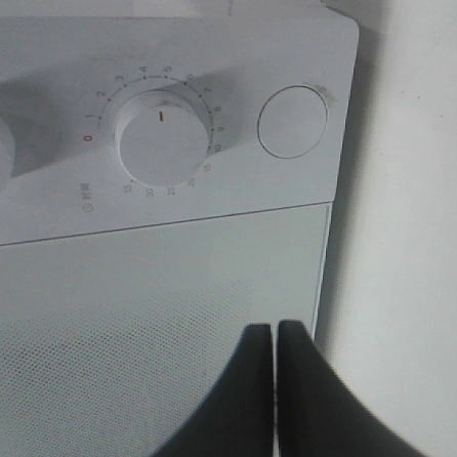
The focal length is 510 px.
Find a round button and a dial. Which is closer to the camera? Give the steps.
Round button: at (295, 113), depth ≈ 23.6 cm
Dial: at (161, 128), depth ≈ 20.3 cm
Depths: 20.3 < 23.6
Closer to the camera: dial
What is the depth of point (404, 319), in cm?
23.4
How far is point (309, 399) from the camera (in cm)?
8.3
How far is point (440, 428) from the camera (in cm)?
21.6
